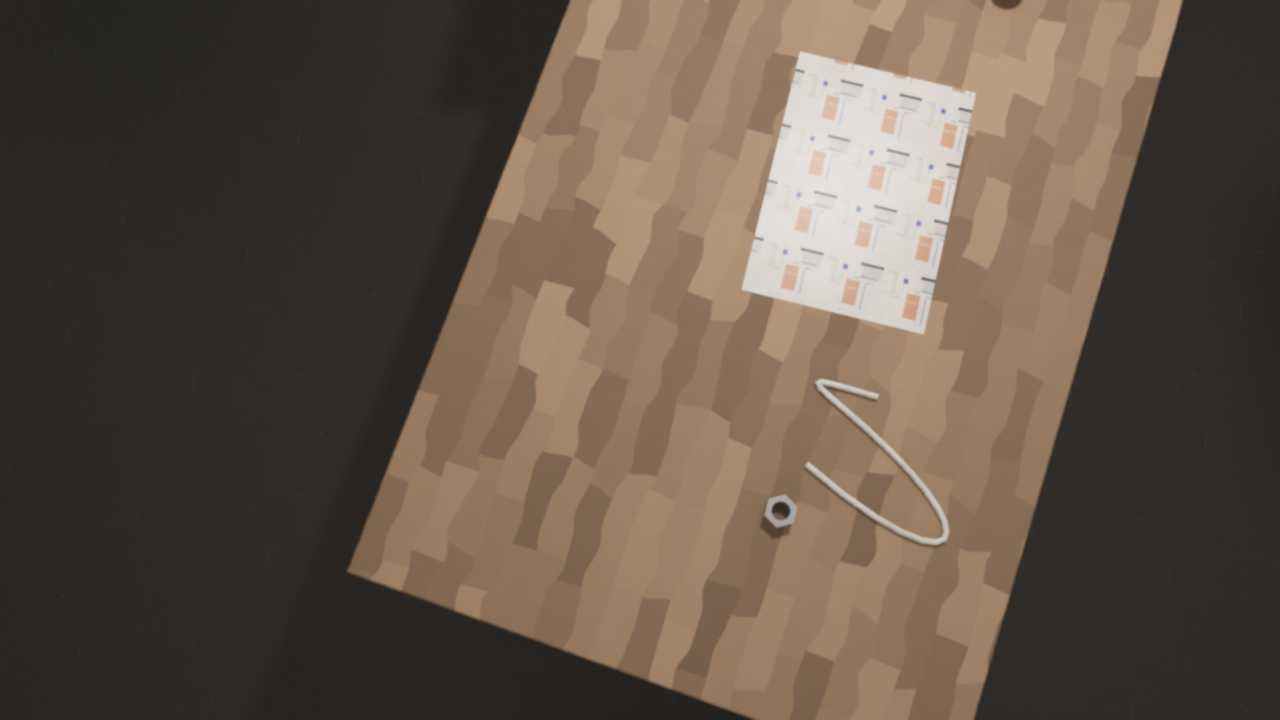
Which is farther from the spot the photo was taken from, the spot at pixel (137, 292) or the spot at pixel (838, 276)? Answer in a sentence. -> The spot at pixel (137, 292) is deeper.
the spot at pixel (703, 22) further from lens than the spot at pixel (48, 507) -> No
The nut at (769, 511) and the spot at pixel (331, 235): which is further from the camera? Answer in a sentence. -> It's the spot at pixel (331, 235).
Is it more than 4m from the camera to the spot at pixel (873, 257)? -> No
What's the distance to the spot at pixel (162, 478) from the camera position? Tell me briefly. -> Around 2.08m.
